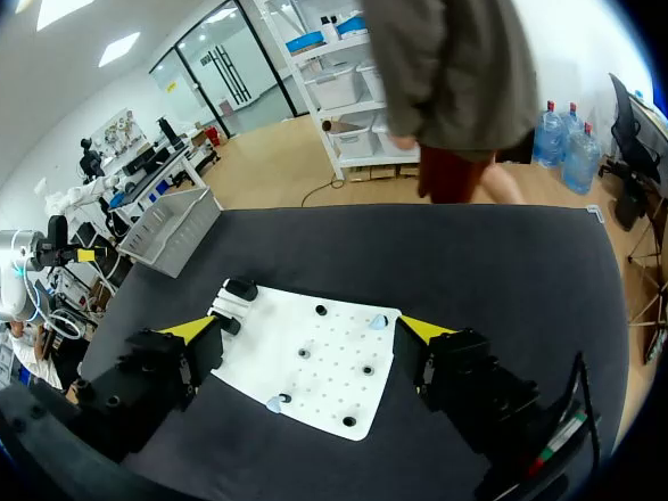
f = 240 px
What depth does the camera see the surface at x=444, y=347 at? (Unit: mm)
About 70 millimeters.
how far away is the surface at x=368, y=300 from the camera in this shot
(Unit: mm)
About 299 millimeters.
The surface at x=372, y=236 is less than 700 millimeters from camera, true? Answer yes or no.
Yes.
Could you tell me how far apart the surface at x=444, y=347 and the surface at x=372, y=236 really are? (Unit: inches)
About 11.7 inches.
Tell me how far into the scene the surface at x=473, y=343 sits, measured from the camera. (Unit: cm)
About 6.8 centimeters.
